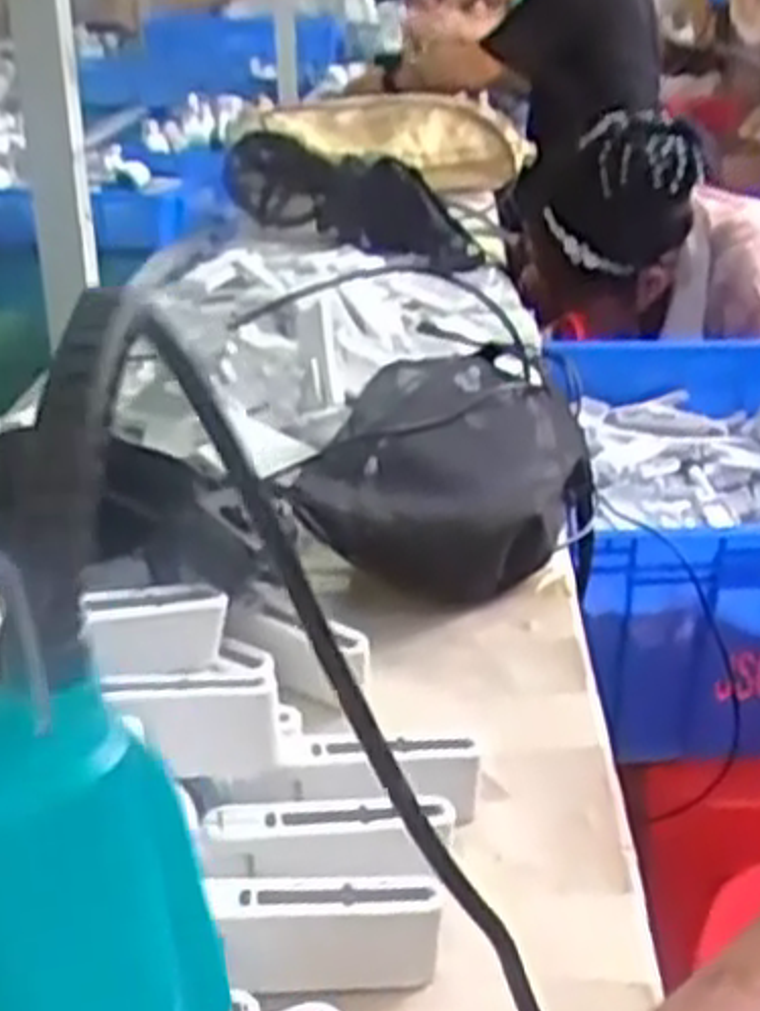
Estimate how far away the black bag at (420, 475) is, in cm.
88.9
